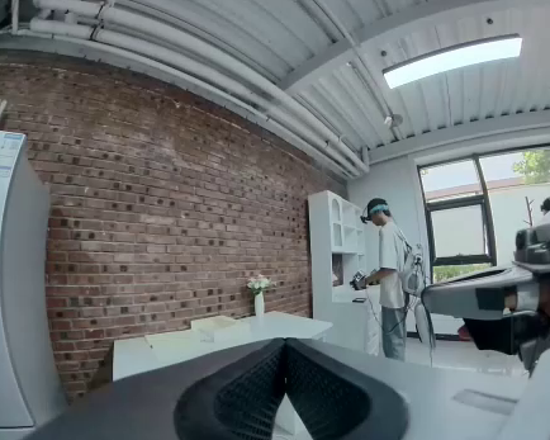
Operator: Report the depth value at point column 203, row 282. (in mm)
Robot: 1216 mm
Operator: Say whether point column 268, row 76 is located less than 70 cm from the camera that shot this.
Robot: no
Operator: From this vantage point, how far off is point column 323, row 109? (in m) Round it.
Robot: 2.09 m
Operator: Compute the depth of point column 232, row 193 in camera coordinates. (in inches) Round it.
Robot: 60 in
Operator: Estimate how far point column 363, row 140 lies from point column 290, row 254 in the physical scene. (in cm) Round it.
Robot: 209 cm
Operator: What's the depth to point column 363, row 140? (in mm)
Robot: 2652 mm
